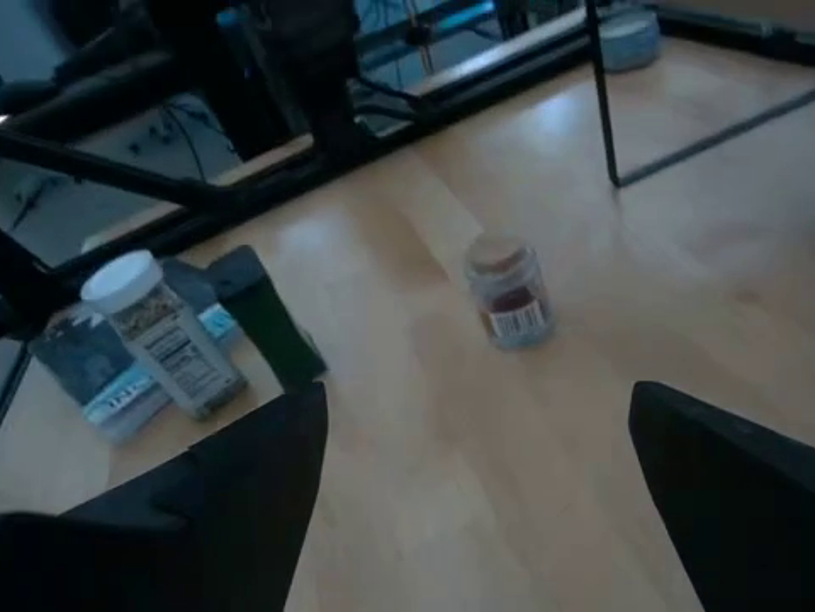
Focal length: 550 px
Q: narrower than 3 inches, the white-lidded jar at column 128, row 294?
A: yep
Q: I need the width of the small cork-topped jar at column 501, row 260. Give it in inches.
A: 1.5
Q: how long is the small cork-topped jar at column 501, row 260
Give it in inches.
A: 2.5
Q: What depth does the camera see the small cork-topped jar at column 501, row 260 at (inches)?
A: 11.4
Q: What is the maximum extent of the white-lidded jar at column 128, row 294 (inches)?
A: 4.5
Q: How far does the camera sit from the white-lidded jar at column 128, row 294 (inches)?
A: 12.2
